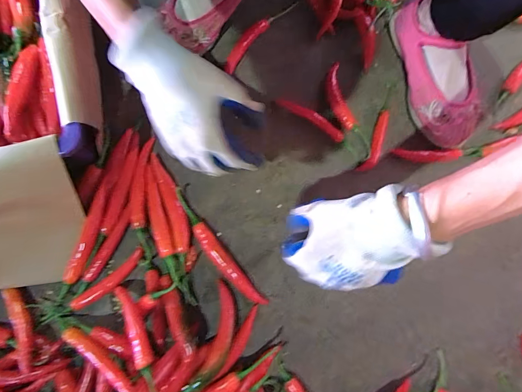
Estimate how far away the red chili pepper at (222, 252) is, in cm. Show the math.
Edge pixels: (176, 189), (266, 304)
Real span ≈ 19.3 cm
Span in the image = √((266 - 176)² + (304 - 189)²) = 146 px
Focal length ≈ 310 px
Distance = focal length · real span / span in the image = 310 · 19.3 / 146 = 41.0 cm
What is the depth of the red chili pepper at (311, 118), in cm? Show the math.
Edge pixels: (279, 99), (343, 140)
Real span ≈ 11.3 cm
Span in the image = √((343 - 279)² + (140 - 99)²) = 76 px
Distance = focal length · real span / span in the image = 310 · 11.3 / 76 = 46.1 cm
